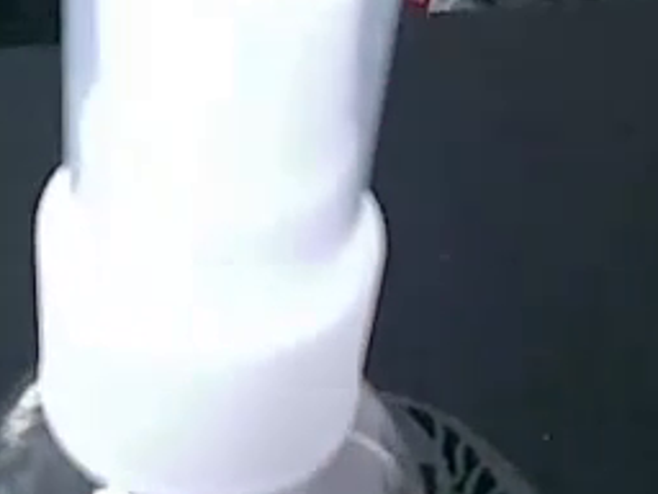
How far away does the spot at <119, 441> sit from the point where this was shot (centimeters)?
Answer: 9.5 centimeters
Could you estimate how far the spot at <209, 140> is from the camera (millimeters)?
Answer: 80 millimeters
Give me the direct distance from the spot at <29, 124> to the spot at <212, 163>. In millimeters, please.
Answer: 367 millimeters
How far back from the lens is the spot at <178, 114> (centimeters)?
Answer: 7.9 centimeters
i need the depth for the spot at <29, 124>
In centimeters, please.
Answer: 43.1 centimeters
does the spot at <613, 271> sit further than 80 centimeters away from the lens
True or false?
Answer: false
